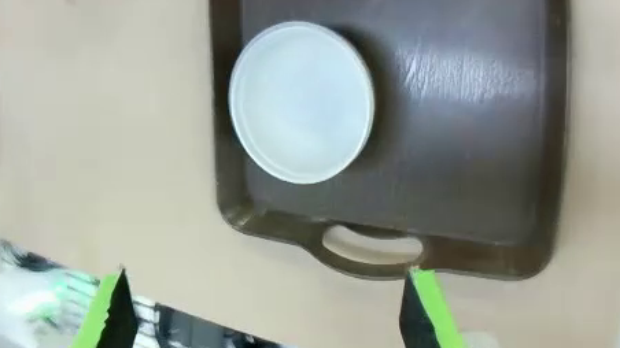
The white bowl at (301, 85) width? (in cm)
The white bowl at (301, 85) is roughly 11.9 cm across.
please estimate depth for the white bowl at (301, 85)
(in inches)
In this image, the depth of the white bowl at (301, 85) is roughly 15.8 in.
